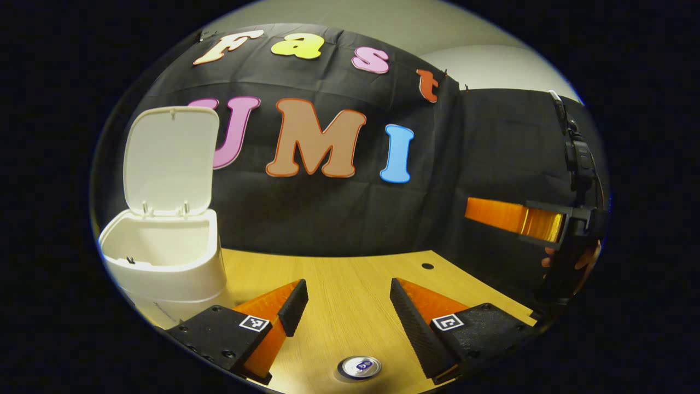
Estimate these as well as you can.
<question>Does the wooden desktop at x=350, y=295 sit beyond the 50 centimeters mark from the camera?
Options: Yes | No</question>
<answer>No</answer>
